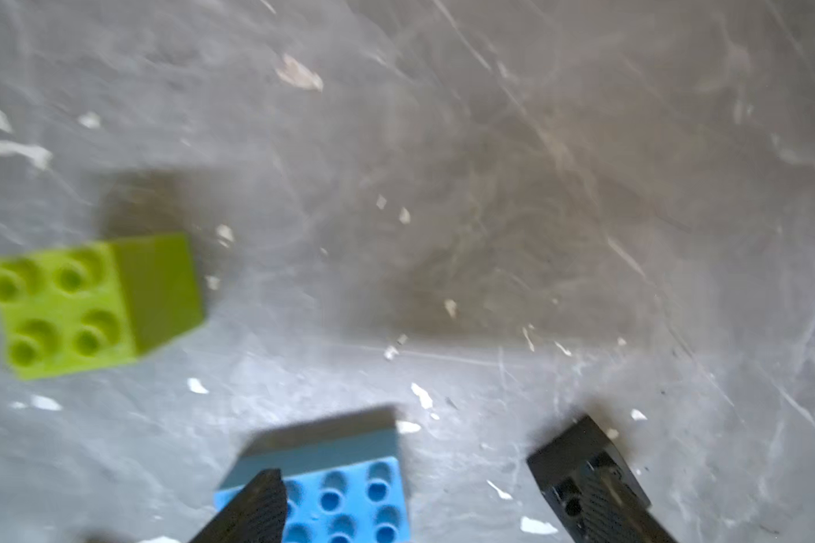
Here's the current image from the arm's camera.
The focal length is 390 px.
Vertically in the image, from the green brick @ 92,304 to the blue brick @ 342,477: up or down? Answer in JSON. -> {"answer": "down"}
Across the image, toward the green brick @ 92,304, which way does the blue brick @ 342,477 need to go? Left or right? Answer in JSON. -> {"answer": "left"}
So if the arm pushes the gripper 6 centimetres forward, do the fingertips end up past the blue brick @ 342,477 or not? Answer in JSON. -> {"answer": true}
